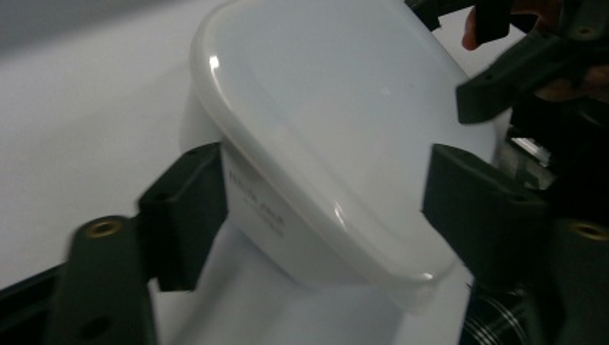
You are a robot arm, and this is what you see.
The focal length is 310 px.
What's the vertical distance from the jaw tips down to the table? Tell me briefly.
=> I'd estimate 5.6 centimeters.
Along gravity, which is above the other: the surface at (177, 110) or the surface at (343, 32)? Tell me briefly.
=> The surface at (343, 32) is higher.
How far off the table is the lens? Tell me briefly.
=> It's 14.0 centimeters up.
